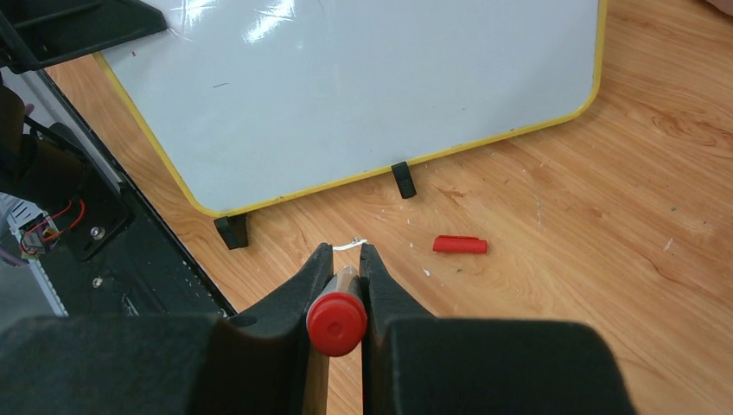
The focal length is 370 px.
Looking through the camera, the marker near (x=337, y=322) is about 75 mm away.
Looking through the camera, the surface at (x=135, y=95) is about 267 mm away.
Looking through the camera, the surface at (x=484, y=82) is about 283 mm away.
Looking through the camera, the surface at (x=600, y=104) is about 321 mm away.
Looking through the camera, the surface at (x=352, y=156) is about 305 mm away.
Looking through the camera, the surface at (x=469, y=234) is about 306 mm away.
